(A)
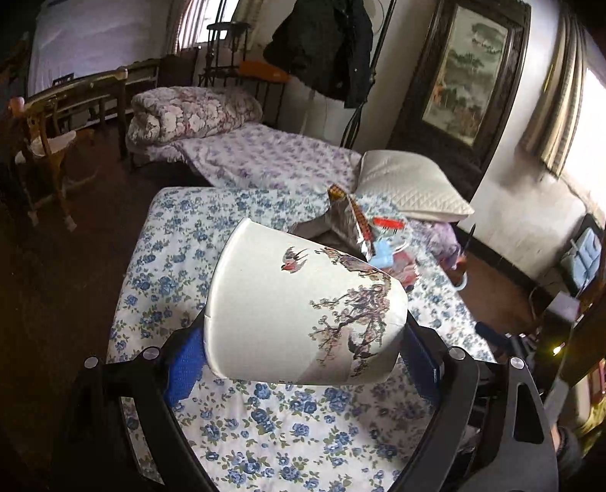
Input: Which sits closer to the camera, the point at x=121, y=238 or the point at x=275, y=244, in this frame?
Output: the point at x=275, y=244
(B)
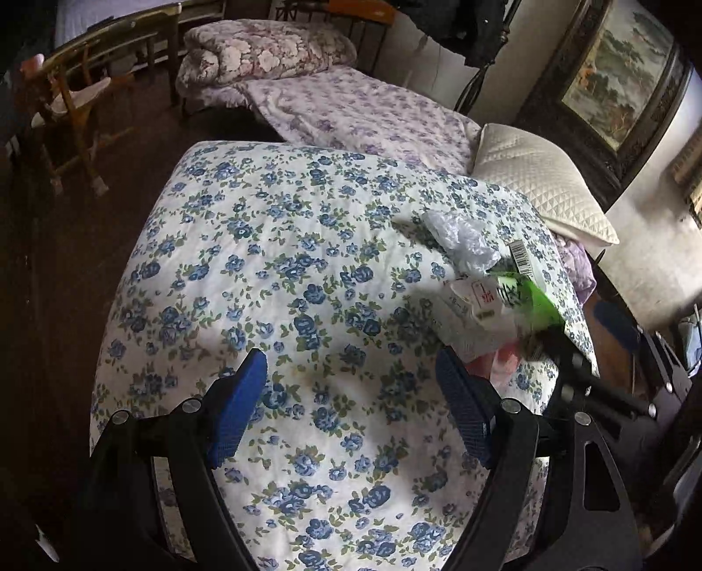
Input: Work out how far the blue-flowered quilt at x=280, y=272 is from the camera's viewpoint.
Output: around 0.190 meters
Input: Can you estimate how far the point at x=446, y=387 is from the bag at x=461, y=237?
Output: around 0.151 meters
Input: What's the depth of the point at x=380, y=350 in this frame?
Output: around 0.177 meters
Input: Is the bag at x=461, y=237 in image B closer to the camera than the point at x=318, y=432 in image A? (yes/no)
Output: no
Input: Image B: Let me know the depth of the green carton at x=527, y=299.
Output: around 0.142 meters
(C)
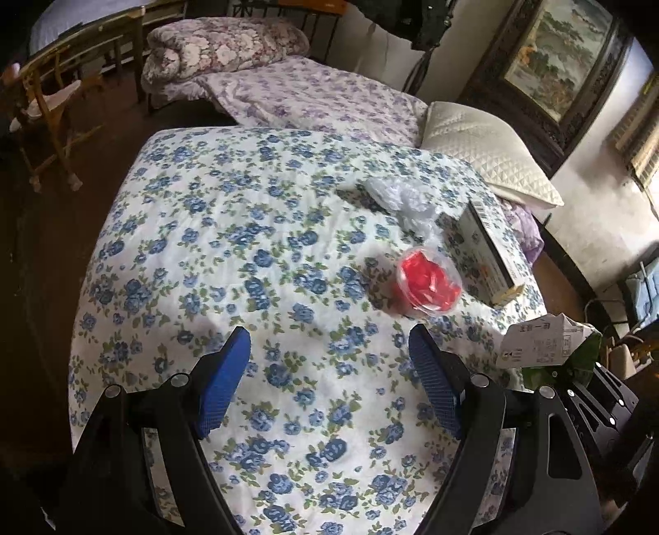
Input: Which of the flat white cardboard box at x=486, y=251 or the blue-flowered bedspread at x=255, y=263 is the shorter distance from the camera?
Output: the blue-flowered bedspread
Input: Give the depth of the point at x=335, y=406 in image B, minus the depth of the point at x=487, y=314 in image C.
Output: -0.056 meters
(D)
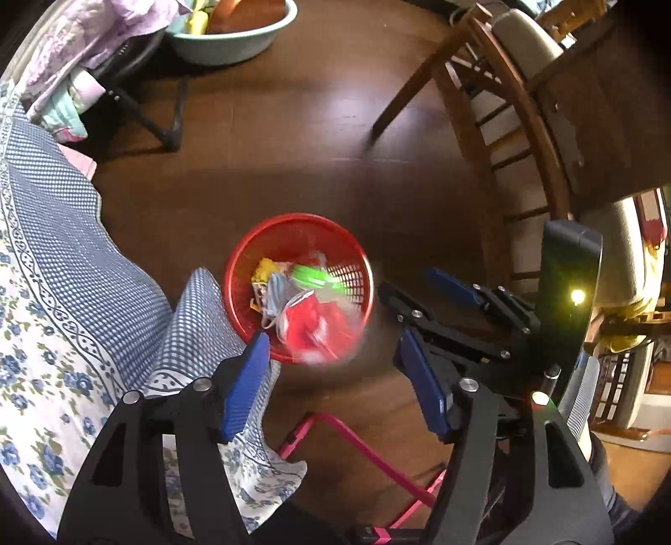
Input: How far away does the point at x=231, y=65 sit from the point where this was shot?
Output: around 0.515 meters
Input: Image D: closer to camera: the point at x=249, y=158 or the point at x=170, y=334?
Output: the point at x=170, y=334
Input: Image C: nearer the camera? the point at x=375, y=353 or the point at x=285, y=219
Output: the point at x=375, y=353
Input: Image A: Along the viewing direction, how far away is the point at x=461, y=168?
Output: around 1.064 meters
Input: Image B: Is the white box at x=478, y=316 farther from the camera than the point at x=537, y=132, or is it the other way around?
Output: the point at x=537, y=132
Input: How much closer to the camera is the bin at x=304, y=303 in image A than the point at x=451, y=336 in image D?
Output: 0.042 meters
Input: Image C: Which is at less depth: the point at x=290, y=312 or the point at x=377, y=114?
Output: the point at x=290, y=312
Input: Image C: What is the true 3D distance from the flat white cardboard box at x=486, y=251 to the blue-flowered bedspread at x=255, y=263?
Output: around 0.208 meters
